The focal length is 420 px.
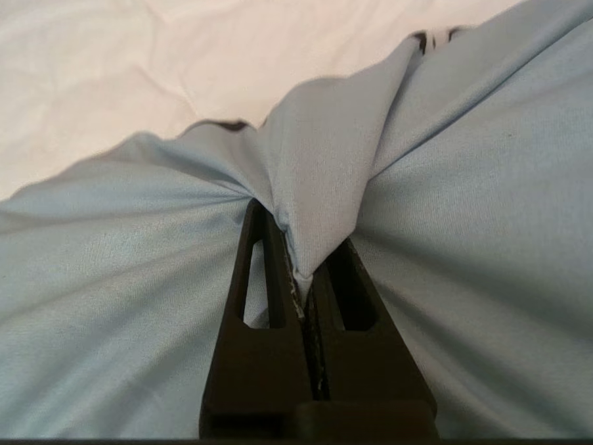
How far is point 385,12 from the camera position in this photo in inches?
20.82

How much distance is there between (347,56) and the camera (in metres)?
0.52

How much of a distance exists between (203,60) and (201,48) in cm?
2.7

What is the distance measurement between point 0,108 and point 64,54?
145 mm

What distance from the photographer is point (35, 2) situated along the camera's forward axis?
2.619ft

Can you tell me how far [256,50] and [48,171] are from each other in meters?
0.35

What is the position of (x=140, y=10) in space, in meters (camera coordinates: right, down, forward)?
(-0.265, -0.357, 0.684)

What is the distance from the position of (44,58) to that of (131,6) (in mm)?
183

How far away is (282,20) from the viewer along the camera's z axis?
1.890 feet

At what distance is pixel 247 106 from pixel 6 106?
1.550ft

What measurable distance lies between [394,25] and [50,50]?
1.960 ft

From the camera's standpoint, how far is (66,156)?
1.946 feet

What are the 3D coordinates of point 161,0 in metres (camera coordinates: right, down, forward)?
(-0.226, -0.369, 0.678)

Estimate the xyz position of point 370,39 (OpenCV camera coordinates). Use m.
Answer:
(0.087, -0.221, 0.518)

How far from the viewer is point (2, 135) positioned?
0.66m

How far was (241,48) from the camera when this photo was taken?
0.58m

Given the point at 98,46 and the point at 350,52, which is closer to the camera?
the point at 350,52

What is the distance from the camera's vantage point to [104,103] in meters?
0.62

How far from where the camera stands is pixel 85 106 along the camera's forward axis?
62.7cm
